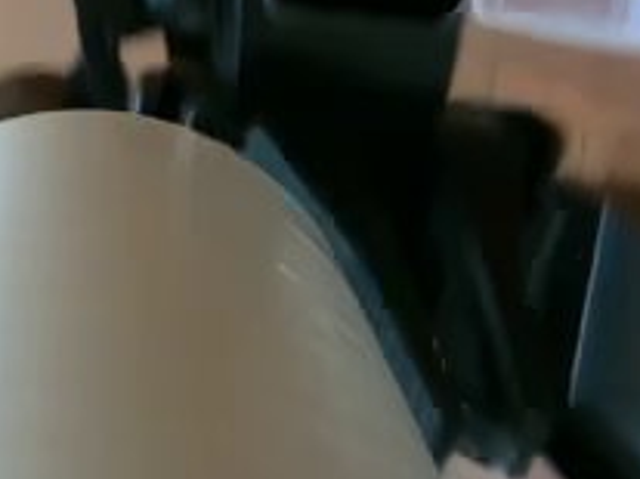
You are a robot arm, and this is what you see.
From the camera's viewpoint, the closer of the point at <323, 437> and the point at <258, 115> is the point at <323, 437>.
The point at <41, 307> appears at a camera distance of 7.9 centimeters.
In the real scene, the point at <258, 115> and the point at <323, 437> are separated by 14.9 centimeters, point to point.
